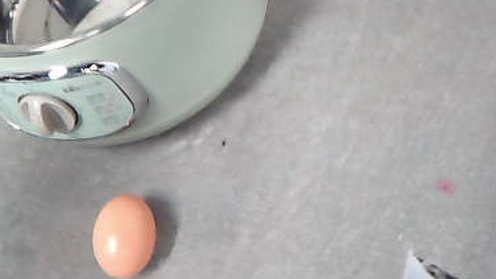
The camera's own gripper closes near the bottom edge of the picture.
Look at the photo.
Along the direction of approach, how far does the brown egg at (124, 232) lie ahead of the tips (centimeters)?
Roughly 24.2cm.
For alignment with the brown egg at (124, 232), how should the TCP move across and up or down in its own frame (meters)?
0.057m left; 0.123m down.
